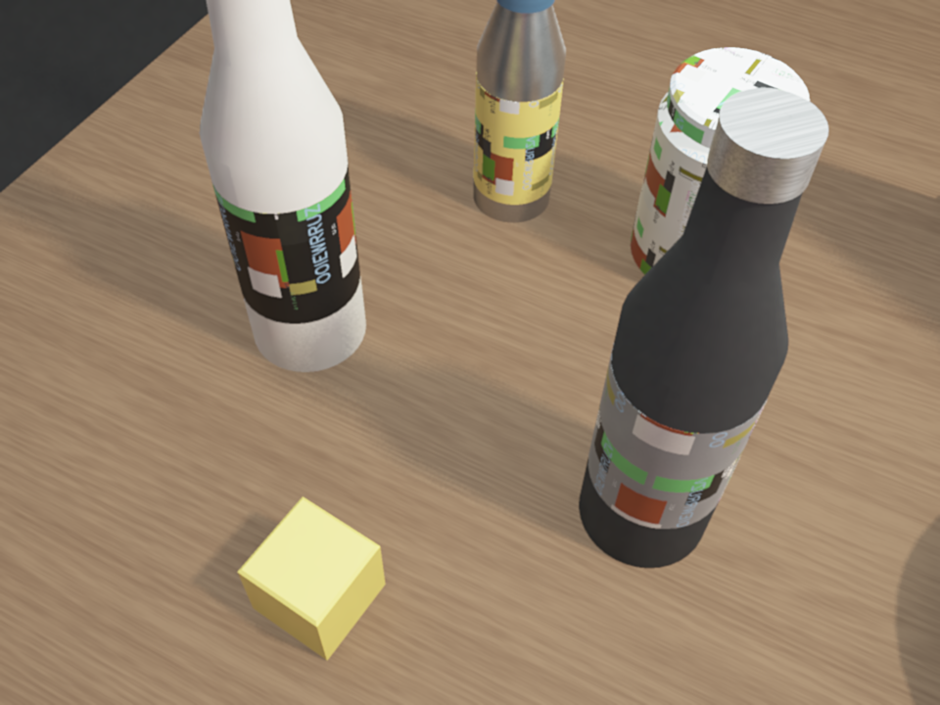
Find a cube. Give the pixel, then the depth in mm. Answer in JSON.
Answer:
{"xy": [313, 577], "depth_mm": 386}

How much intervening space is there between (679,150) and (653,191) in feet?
0.123

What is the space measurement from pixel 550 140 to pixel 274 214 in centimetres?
18.4

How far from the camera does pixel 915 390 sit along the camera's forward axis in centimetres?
49.6

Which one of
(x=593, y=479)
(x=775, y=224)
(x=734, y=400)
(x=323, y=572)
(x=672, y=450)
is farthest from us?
(x=593, y=479)

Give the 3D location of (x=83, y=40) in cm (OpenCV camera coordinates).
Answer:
(-88.3, -71.3, 218.8)

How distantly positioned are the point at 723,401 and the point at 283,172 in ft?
0.641

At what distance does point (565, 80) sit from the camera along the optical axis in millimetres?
645

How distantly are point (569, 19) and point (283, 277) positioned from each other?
359 millimetres

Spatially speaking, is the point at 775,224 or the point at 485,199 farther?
the point at 485,199

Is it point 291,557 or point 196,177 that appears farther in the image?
point 196,177

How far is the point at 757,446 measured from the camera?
0.474 m

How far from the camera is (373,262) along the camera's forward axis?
0.544m

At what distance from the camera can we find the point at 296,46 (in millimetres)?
372

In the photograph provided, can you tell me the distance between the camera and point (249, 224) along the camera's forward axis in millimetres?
414

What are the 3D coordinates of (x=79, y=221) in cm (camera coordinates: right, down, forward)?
(-22.8, -7.6, 55.9)

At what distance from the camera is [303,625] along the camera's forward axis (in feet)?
1.268

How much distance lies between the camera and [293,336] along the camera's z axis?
0.473m
